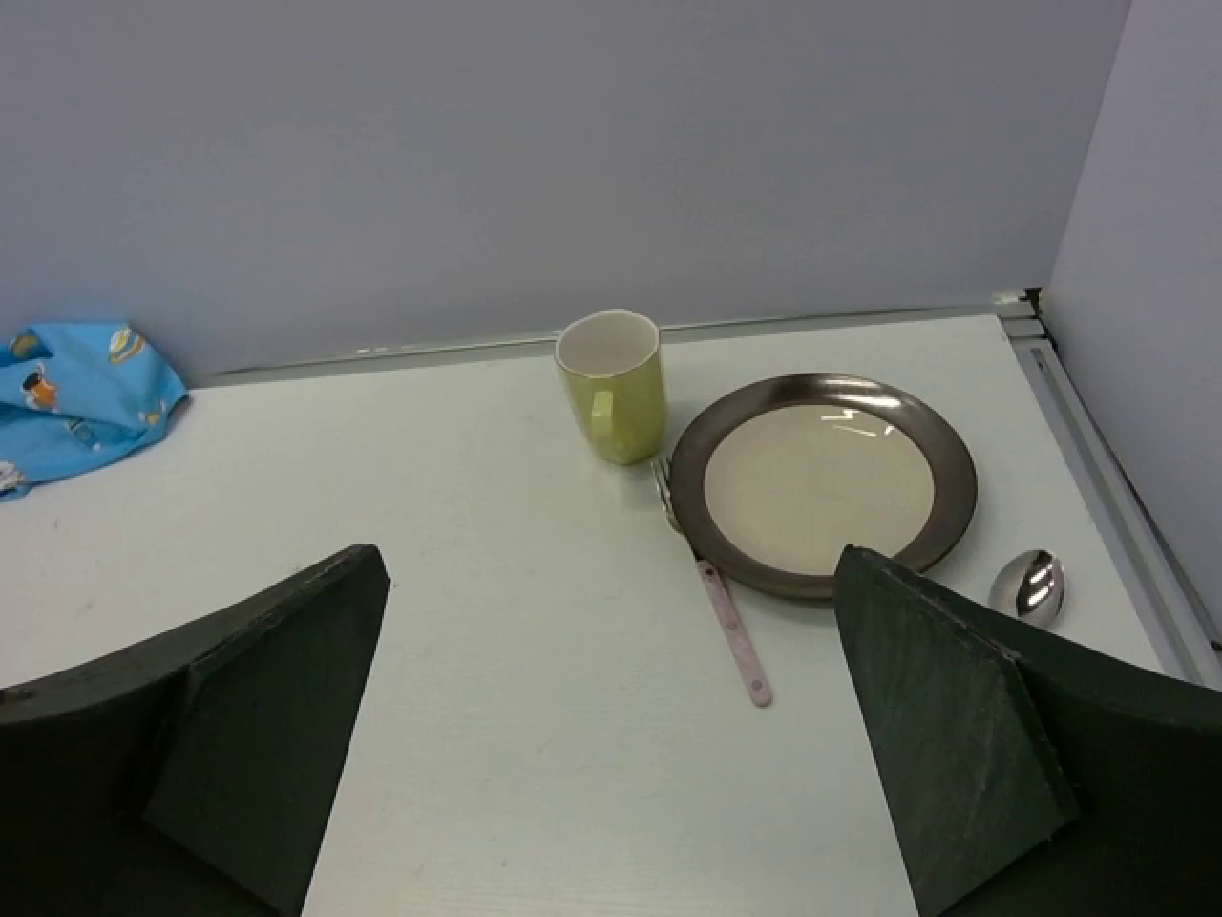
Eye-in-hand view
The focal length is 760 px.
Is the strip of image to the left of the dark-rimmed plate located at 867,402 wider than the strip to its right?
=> Yes.
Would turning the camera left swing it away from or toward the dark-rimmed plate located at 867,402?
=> Away from.
